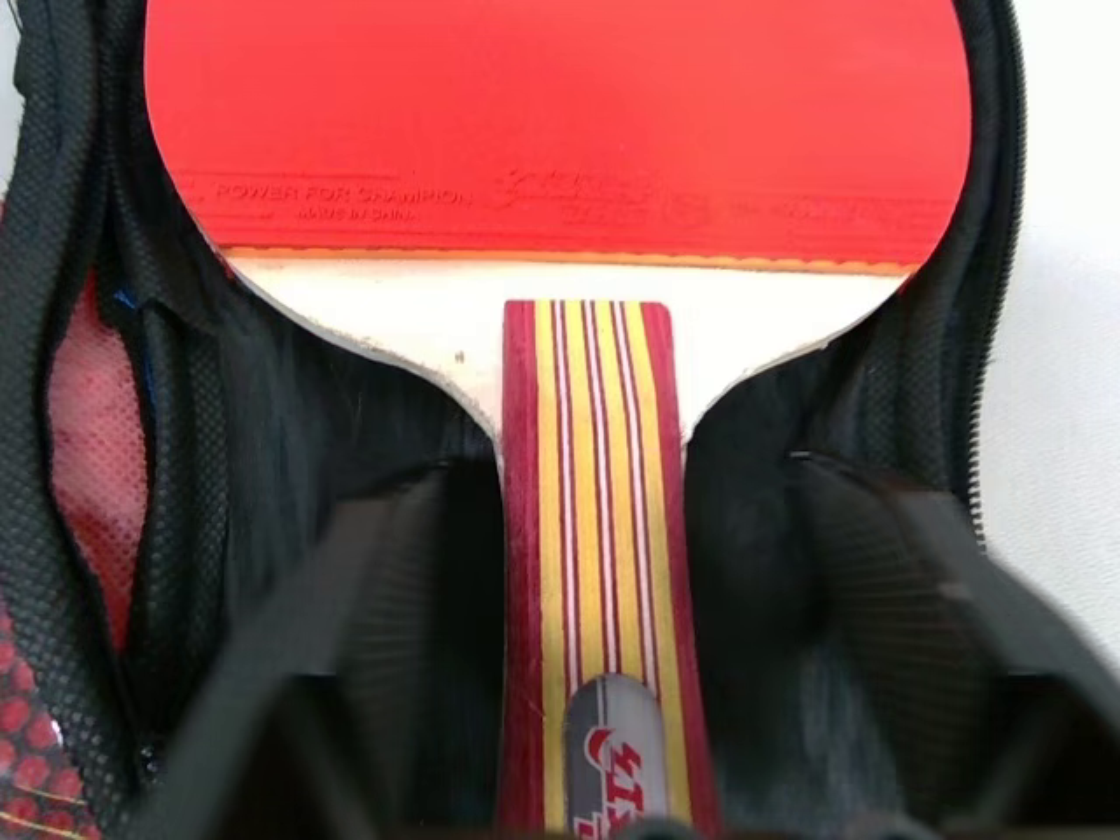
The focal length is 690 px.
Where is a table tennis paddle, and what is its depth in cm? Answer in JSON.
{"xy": [560, 123], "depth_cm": 11.9}
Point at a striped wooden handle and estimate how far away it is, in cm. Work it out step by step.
Location: (588, 527)
Edges: (508, 569), (685, 569)
Size in pixels = 685 - 508 = 177 px
Real size ≈ 2.3 cm
Depth = focal length * real size / size in pixels = 690 * 2.3 / 177 = 9.0 cm
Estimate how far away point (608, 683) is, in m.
0.084
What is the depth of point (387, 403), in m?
0.114
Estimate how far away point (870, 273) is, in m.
0.119
